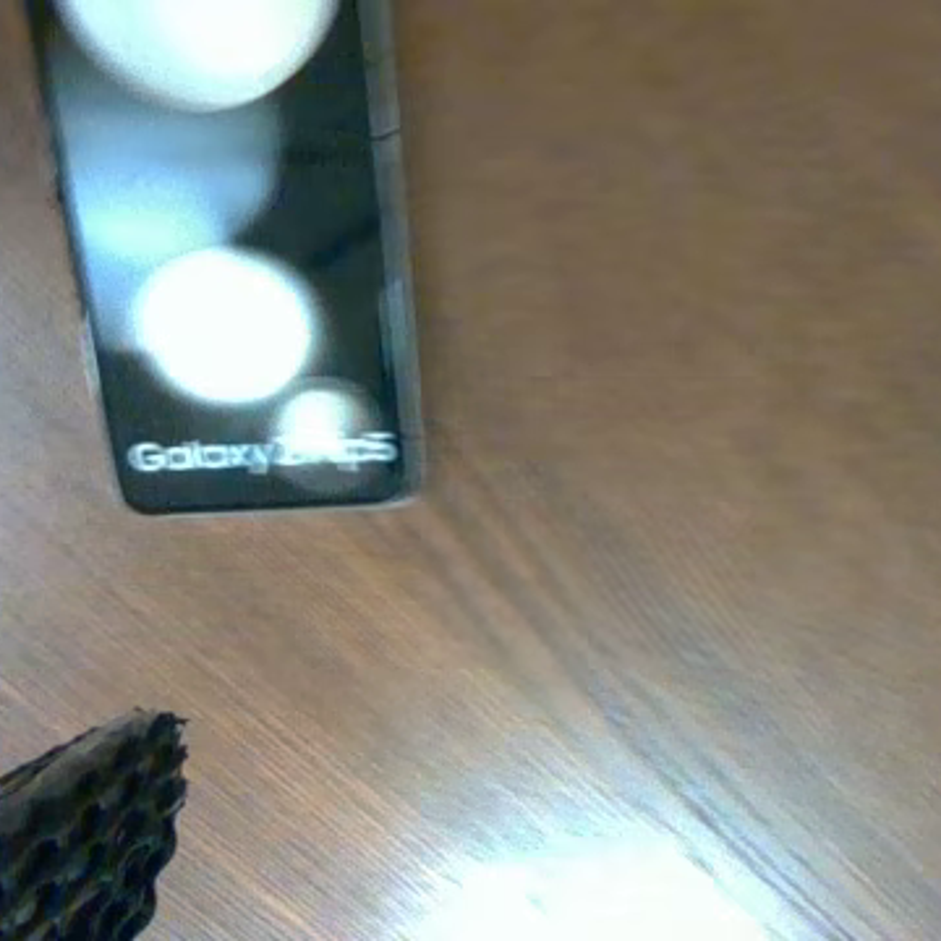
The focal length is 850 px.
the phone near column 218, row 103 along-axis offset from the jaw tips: 12.0cm
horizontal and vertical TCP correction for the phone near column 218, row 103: 7.6cm to the left, 6.4cm up
